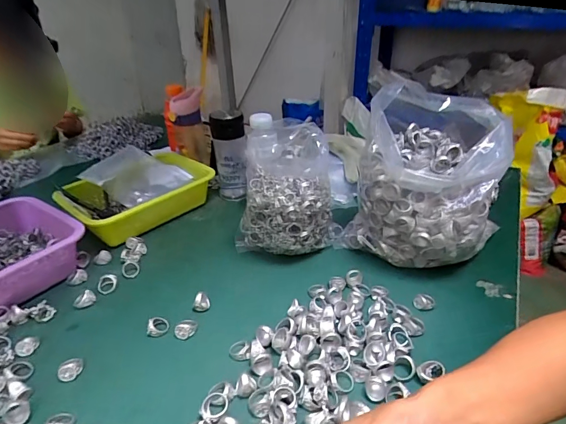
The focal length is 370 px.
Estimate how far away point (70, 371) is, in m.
0.436
